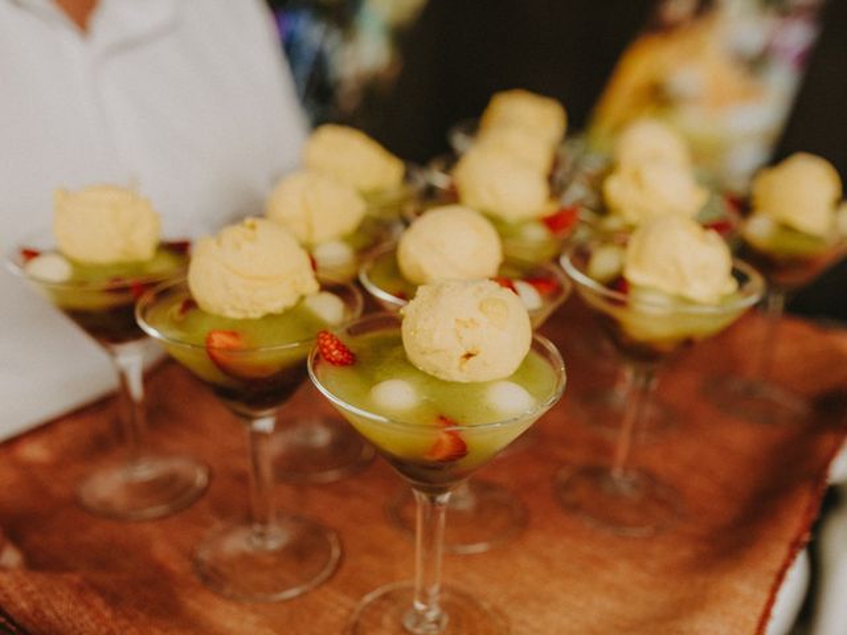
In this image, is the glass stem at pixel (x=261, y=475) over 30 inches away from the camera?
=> No
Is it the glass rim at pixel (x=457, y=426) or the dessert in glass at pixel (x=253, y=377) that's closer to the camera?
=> The glass rim
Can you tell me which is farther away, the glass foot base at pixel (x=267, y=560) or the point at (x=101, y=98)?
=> The point at (x=101, y=98)
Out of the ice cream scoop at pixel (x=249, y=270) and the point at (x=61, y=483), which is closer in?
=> The ice cream scoop at pixel (x=249, y=270)
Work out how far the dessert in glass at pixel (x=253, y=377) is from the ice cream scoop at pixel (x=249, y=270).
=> 1.9 inches
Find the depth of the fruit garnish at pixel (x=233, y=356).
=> 20.8 inches
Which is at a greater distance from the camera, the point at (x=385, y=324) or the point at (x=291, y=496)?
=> The point at (x=291, y=496)
